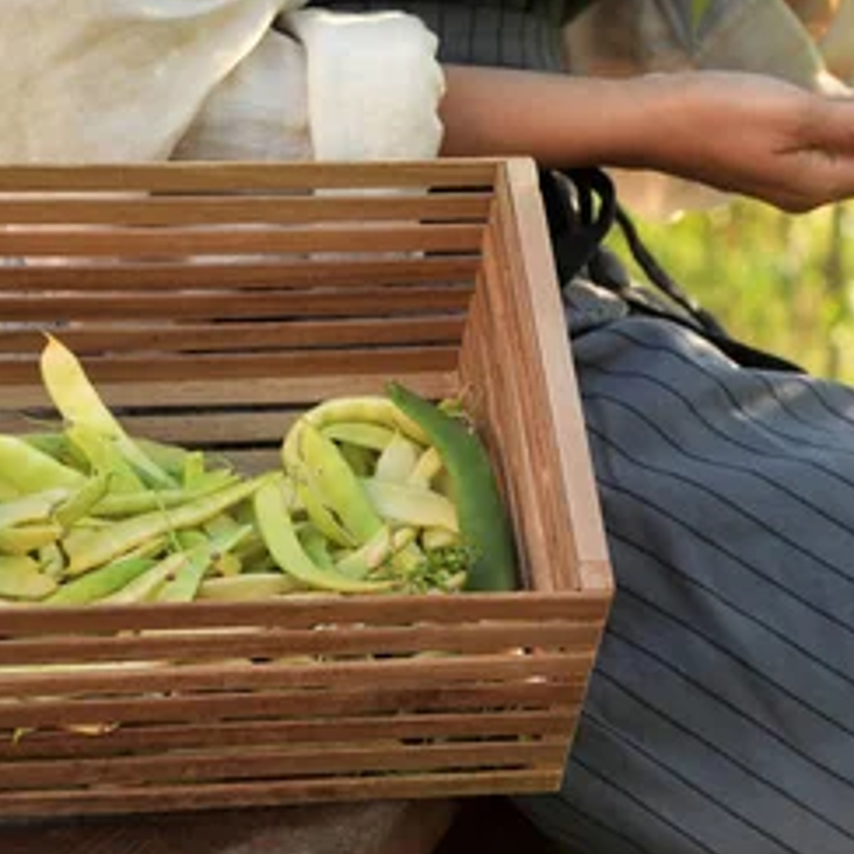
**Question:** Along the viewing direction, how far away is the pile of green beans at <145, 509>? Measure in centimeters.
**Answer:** 187

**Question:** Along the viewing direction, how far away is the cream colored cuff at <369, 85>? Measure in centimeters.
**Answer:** 207

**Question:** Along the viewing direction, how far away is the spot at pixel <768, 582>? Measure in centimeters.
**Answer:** 202

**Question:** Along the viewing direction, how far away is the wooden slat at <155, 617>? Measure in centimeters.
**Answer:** 171

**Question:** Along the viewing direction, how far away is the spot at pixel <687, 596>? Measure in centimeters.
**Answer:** 204

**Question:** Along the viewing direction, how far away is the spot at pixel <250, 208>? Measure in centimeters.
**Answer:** 199

